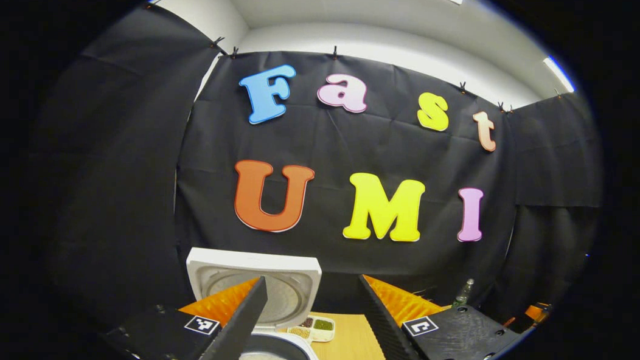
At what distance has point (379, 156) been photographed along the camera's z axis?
0.764 meters

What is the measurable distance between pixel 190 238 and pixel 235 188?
1.068 ft

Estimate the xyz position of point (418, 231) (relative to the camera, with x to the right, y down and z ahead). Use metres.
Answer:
(0.408, 0.237, 0.703)

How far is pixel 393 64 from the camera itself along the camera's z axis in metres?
0.828

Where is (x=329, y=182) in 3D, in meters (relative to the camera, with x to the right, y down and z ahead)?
(0.036, 0.009, 0.749)

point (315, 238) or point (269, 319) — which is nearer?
point (269, 319)

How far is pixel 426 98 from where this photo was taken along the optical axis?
2.541 feet

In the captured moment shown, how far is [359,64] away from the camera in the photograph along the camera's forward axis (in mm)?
816

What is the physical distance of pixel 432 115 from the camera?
76.3 centimetres

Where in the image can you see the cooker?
(272,337)

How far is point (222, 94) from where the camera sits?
761mm

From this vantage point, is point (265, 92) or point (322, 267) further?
point (265, 92)

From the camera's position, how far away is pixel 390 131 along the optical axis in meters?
0.770

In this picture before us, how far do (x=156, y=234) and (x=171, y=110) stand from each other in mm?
576

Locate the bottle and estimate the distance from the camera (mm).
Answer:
(462, 292), 533 mm

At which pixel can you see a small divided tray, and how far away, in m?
(314,329), 0.471 m

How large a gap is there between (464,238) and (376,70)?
3.282 ft

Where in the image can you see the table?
(351, 350)

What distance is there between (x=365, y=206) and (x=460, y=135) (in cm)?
62.0

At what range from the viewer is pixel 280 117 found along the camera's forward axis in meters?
0.776

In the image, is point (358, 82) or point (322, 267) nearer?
point (322, 267)
